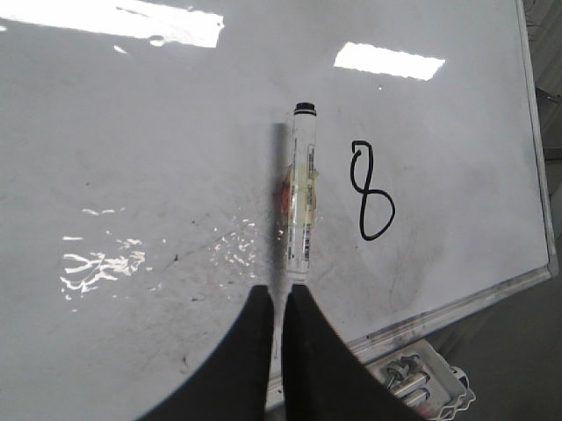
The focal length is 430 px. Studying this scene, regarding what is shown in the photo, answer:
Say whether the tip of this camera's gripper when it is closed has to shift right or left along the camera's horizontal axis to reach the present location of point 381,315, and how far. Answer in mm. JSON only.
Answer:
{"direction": "right", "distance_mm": 82}

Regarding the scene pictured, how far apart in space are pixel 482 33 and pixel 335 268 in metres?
0.369

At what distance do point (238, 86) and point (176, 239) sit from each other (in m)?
0.105

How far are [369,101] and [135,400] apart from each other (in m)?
0.276

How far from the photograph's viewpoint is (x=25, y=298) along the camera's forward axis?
18.9 cm

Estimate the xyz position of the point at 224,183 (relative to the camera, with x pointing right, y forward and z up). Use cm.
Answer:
(-3.5, 26.4, 0.6)

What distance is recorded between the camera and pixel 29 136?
0.196m

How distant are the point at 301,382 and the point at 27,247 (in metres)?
0.163

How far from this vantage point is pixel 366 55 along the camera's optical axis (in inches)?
14.48

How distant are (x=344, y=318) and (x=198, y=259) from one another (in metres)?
0.136

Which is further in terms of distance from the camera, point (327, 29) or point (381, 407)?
point (327, 29)

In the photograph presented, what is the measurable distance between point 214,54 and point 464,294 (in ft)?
1.130

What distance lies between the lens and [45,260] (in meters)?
0.196

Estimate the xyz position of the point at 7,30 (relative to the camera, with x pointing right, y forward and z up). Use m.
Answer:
(-0.121, 0.193, 0.072)

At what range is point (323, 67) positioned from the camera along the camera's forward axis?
331mm

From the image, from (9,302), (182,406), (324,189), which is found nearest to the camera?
(182,406)

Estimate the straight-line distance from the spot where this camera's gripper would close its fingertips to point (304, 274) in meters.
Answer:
0.166

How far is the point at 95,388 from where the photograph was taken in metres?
0.204

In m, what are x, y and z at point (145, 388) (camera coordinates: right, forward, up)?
(-0.069, 0.220, -0.099)

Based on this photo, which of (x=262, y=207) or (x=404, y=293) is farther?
(x=404, y=293)

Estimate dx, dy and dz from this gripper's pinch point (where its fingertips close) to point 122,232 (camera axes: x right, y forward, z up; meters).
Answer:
(-0.080, 0.103, 0.013)

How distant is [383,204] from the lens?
0.370 metres

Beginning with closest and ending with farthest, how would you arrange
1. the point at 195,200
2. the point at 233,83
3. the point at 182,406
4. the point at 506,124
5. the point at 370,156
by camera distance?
the point at 182,406 → the point at 195,200 → the point at 233,83 → the point at 370,156 → the point at 506,124

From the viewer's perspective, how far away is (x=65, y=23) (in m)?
0.210

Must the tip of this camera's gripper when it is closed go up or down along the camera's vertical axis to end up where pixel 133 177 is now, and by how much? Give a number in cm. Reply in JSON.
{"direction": "up", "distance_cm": 4.1}

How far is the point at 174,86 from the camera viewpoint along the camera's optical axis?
0.807ft

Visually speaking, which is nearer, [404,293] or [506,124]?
[404,293]
